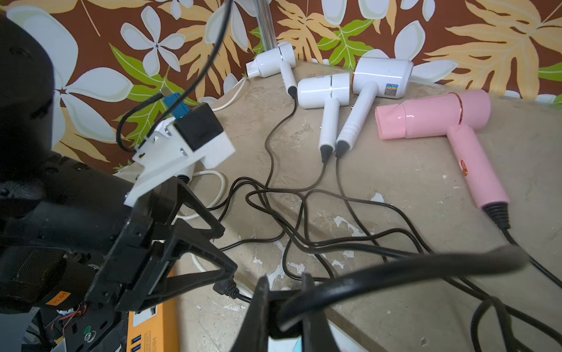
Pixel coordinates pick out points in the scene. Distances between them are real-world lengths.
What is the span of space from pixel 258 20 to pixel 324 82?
44.7 centimetres

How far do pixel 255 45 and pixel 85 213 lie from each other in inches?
30.39

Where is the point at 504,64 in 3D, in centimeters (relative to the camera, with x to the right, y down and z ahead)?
(44.9, -20.6, 39.1)

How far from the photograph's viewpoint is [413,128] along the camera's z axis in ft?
1.130

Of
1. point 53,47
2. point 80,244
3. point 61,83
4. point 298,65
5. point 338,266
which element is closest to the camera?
point 80,244

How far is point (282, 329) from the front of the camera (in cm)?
7.5

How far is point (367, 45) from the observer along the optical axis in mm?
545

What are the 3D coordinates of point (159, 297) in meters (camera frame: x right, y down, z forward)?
(-0.093, 0.088, 0.152)

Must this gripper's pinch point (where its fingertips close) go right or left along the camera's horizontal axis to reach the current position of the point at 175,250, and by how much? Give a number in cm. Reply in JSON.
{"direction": "left", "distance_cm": 7.7}

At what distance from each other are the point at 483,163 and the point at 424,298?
198 mm

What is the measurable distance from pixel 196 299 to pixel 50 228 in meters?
0.221

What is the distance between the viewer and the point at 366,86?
0.429 metres

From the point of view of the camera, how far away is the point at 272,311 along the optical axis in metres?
0.078

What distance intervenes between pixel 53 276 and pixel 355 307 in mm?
424

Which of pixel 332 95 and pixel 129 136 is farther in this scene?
pixel 129 136

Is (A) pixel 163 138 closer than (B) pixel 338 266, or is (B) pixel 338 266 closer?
(A) pixel 163 138

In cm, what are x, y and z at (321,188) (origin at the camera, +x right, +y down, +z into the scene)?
(7.7, 2.1, 36.0)

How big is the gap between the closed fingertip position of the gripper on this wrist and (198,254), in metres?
0.090

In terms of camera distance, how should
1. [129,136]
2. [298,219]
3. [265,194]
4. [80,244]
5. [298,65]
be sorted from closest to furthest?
[80,244]
[298,219]
[265,194]
[129,136]
[298,65]

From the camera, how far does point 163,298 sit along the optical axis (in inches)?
6.12

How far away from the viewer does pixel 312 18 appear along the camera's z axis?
604 mm

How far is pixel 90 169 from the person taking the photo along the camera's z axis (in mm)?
153

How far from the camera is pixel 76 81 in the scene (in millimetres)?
445

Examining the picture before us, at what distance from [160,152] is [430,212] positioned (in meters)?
0.354

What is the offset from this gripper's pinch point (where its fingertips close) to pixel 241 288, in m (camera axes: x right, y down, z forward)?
(-0.056, 0.104, 0.194)

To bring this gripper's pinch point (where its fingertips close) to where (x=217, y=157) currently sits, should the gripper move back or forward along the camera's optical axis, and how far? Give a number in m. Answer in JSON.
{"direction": "forward", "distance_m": 0.074}

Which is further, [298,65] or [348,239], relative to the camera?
[298,65]
